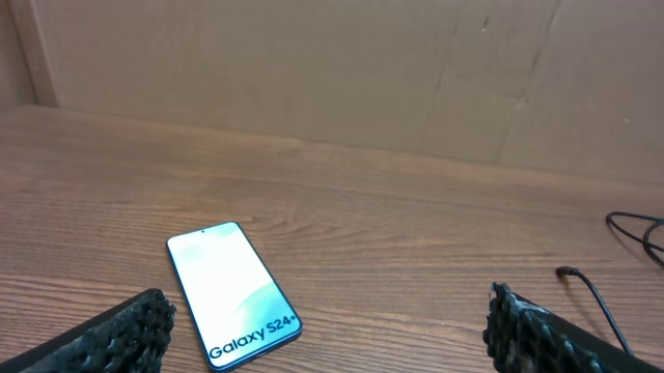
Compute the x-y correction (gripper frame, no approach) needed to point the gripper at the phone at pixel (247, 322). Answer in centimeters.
left: 7 and down: 14
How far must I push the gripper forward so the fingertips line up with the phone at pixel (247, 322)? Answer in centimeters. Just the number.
12
